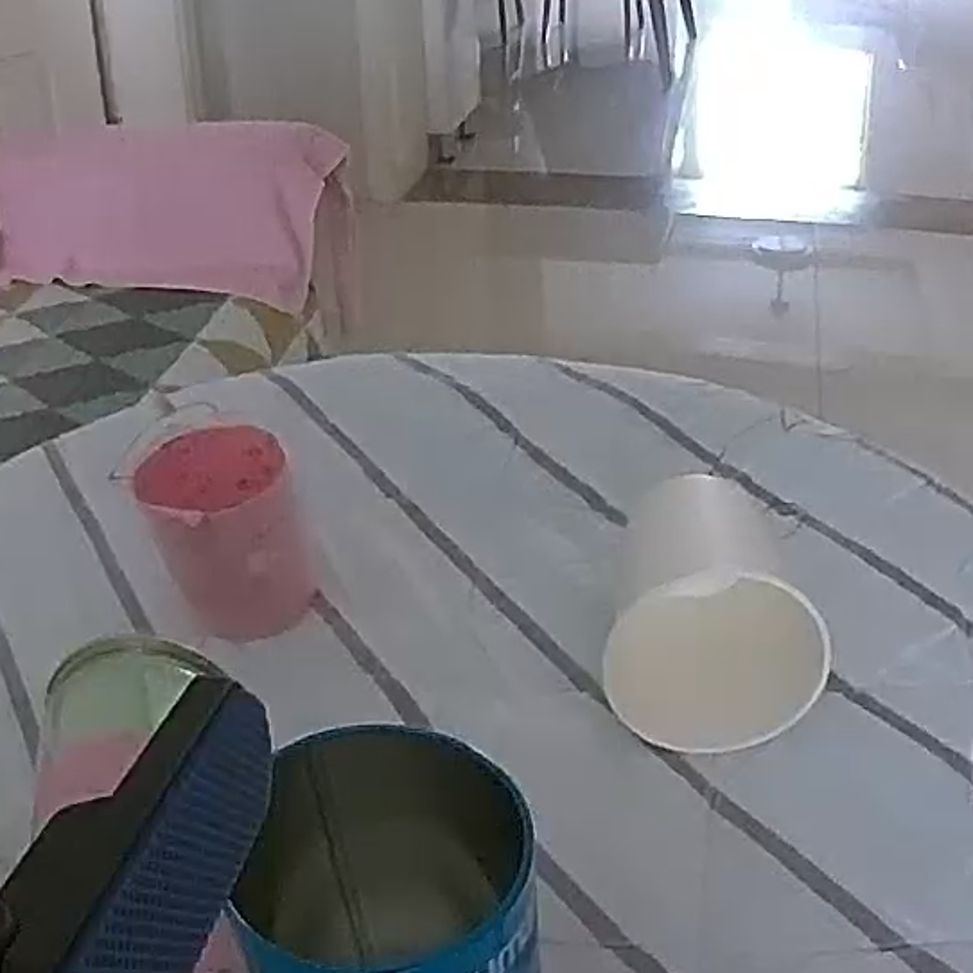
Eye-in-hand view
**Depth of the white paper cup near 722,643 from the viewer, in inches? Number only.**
13.4

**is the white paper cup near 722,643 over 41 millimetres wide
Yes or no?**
yes

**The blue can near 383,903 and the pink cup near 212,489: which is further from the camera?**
pink cup

